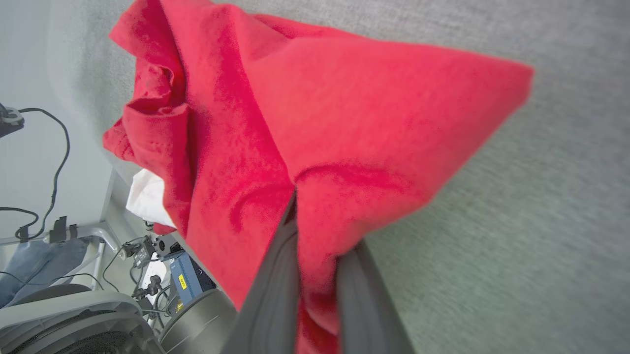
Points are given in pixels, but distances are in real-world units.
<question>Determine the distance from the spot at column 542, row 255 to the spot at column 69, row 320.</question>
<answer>15.4 inches</answer>
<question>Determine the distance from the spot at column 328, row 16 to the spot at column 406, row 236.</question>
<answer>4.5 inches</answer>
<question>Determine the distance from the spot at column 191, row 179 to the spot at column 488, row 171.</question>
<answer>6.5 inches</answer>
